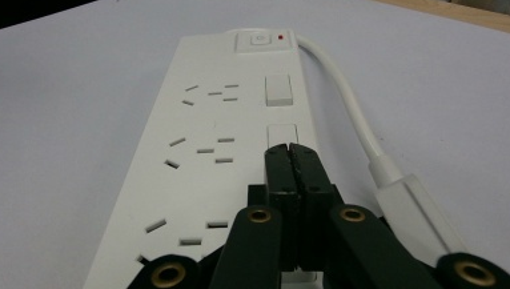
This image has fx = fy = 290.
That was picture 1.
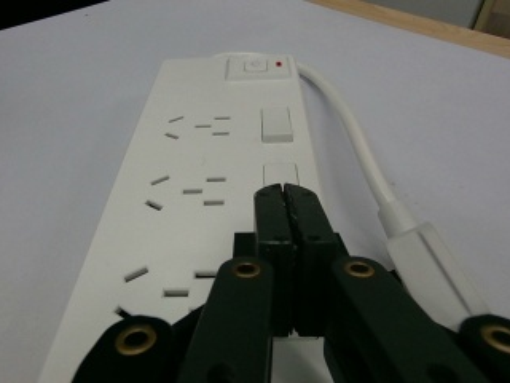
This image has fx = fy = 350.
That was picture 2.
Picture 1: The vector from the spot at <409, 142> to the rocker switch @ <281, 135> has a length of 79mm.
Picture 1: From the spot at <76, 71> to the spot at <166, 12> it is 123mm.
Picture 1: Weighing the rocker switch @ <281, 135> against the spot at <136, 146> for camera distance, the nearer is the rocker switch @ <281, 135>.
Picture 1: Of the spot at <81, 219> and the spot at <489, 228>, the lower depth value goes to the spot at <489, 228>.
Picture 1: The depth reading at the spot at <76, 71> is 244mm.
